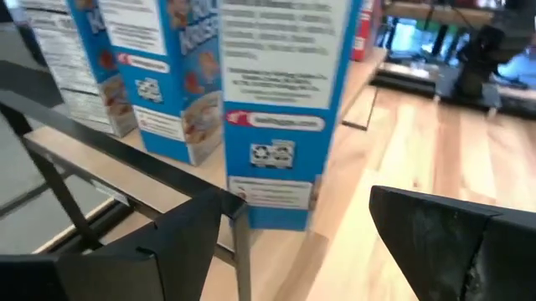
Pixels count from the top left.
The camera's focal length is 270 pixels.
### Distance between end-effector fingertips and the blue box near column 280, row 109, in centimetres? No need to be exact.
4

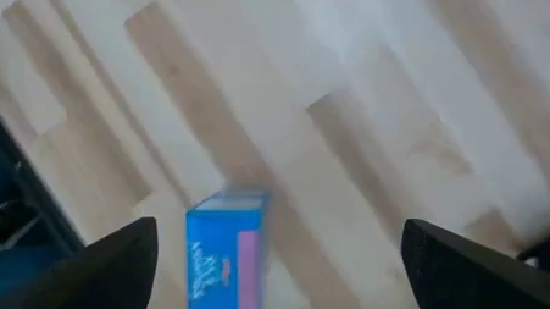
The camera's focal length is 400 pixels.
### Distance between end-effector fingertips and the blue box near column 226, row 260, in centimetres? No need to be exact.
12

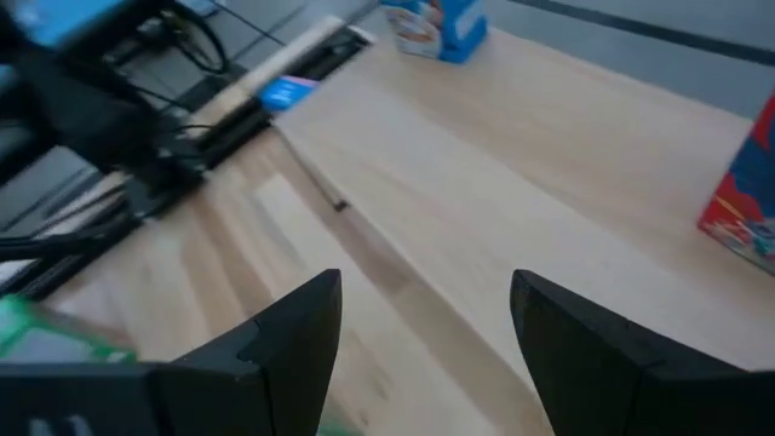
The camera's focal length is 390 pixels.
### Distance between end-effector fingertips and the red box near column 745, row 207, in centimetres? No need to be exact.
15

